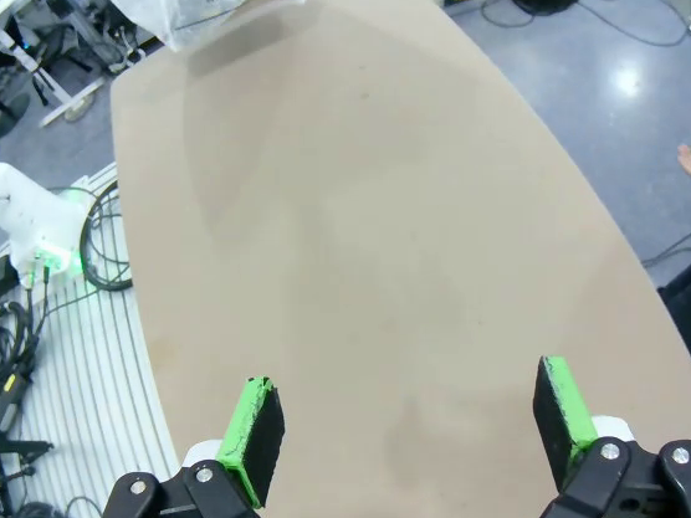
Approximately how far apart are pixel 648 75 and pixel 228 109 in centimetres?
191.2

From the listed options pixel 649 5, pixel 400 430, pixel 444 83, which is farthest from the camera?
pixel 649 5

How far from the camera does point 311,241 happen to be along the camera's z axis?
1.815ft

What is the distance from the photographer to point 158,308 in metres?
0.568

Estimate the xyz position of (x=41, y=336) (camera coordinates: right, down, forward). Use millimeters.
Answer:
(-644, 156, 791)

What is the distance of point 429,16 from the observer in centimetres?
65.3

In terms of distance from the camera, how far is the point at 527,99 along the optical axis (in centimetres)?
167.7

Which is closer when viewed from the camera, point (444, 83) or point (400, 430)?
point (400, 430)

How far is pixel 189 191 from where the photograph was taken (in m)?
0.622

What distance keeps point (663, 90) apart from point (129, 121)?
6.734 ft

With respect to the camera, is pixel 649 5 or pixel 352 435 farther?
pixel 649 5

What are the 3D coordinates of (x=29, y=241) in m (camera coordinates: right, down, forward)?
(-0.599, -0.038, 0.706)

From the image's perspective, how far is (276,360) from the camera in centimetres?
51.0

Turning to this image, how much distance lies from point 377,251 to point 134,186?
402 mm

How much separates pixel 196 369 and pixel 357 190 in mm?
301

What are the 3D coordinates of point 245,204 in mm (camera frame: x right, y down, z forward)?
(-134, -74, 593)

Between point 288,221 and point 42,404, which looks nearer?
point 288,221

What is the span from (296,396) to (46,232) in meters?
0.596

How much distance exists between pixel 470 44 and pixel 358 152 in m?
0.256

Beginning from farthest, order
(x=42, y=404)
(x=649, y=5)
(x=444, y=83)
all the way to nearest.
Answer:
(x=649, y=5)
(x=42, y=404)
(x=444, y=83)

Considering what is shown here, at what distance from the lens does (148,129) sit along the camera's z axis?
0.689 m

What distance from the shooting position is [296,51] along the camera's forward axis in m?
0.680

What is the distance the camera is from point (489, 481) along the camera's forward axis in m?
0.416
